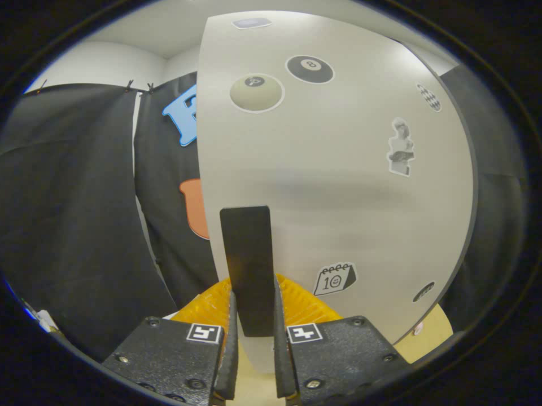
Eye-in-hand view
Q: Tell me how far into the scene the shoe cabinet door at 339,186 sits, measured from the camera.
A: ~0.147 meters
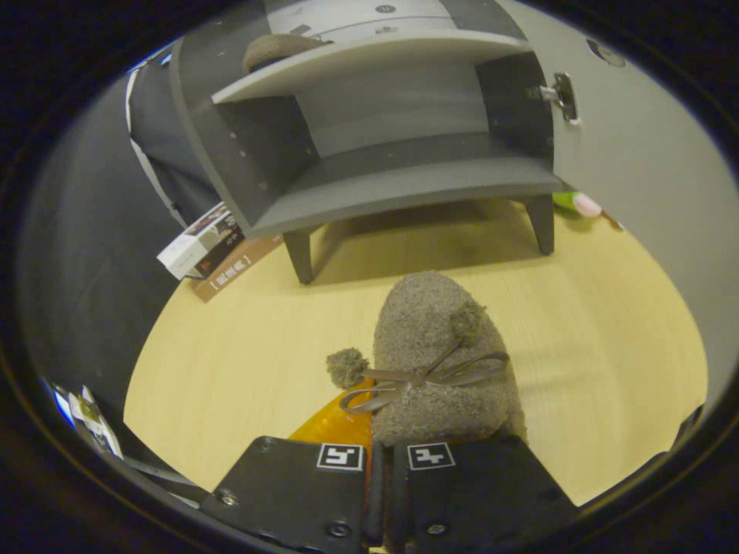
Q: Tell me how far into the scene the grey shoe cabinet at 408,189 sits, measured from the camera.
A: ~0.221 meters
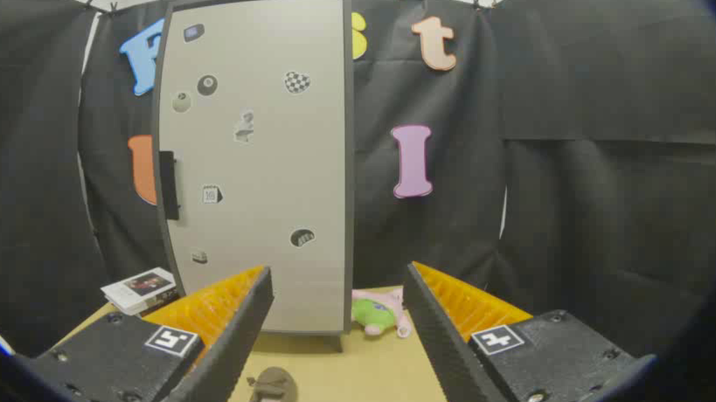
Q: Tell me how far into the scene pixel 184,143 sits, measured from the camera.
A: ~0.419 meters
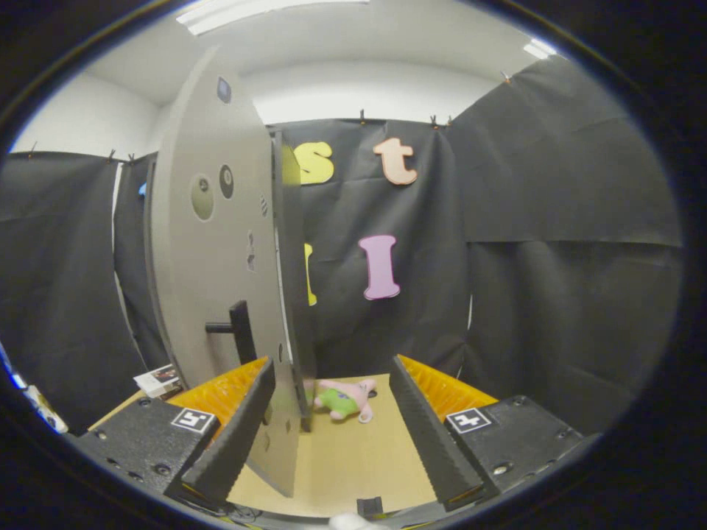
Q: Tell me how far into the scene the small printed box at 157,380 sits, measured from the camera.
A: ~0.569 meters
